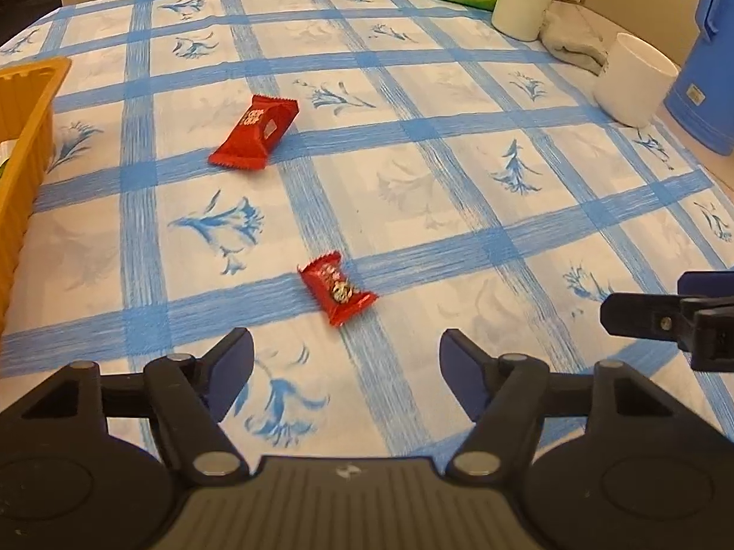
<question>Excluding the object nearer the left edge of the view, which one remains, the white cup at (638, 75) or the red snack bar at (268, 118)?</question>
<answer>The white cup.</answer>
<question>If the photo is flipped horizontally, on which side of the red snack bar at (268, 118) would the white cup at (638, 75) appear: left or right?</question>
<answer>Left.</answer>
